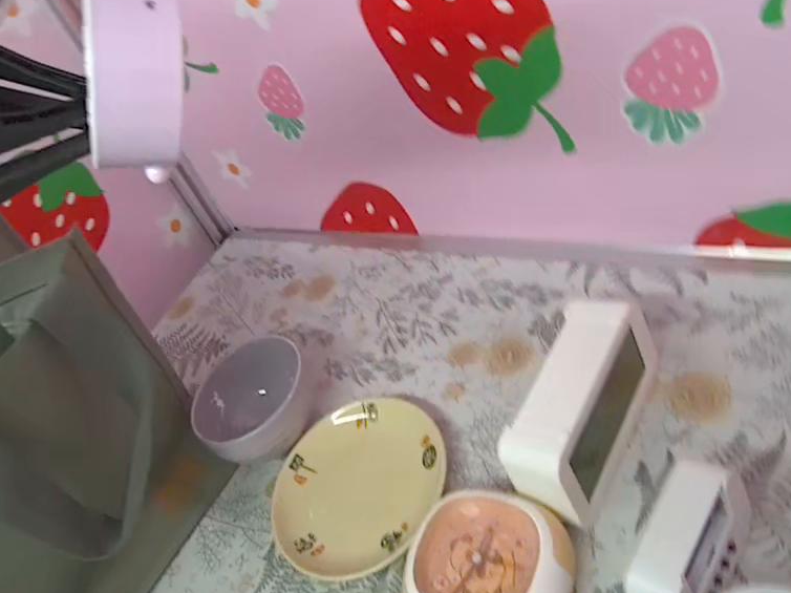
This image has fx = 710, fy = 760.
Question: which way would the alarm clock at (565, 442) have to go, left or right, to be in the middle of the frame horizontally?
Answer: left

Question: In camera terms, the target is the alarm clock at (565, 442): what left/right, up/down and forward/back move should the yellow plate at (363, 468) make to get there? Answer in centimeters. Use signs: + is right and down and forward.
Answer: (11.2, -5.8, -14.9)

